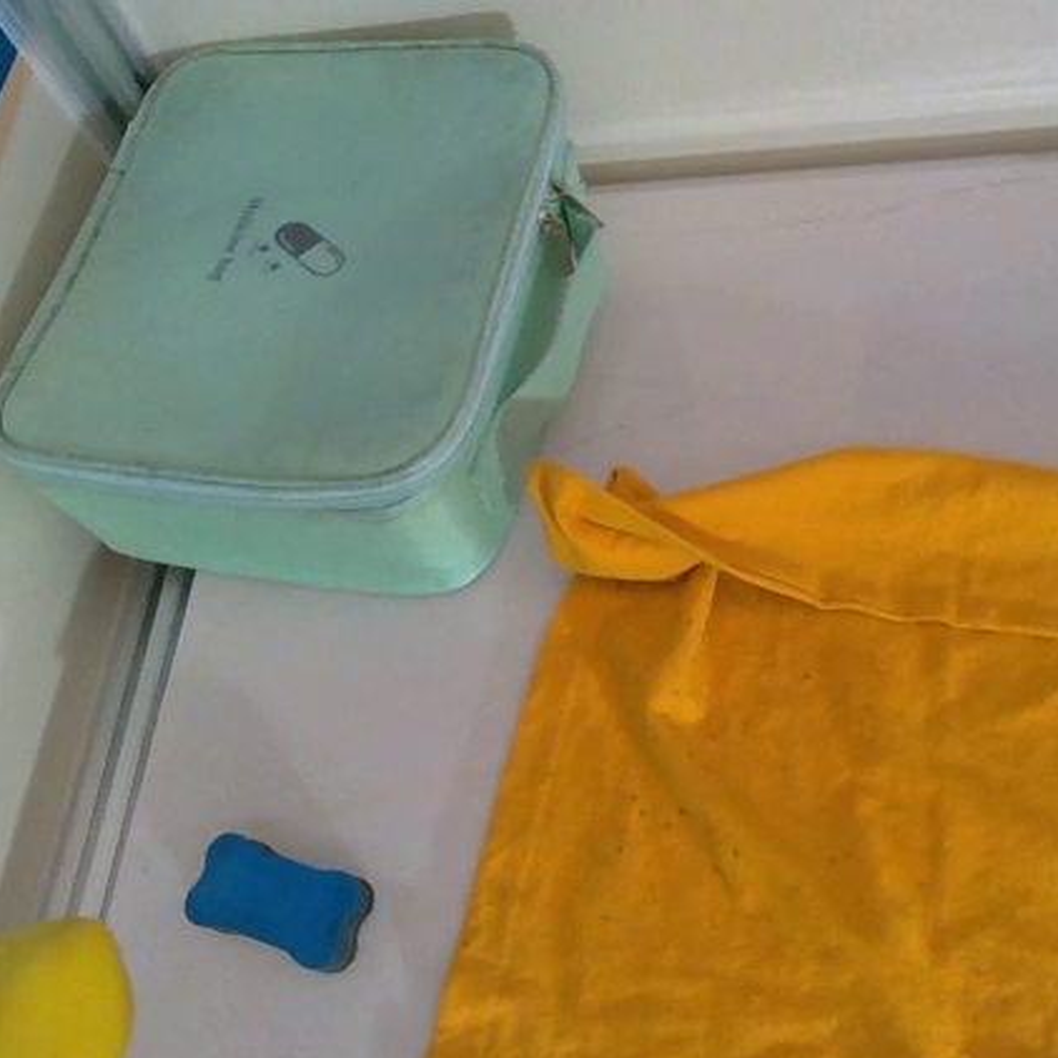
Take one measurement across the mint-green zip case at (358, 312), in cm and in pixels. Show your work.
True span ≈ 24.5 cm
Endpoints: (93, 205), (562, 395)
Span in the image = √((562 - 93)² + (395 - 205)²) = 506 px
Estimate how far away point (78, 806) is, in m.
0.446
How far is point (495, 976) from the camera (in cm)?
37.6
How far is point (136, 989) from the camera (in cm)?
39.8
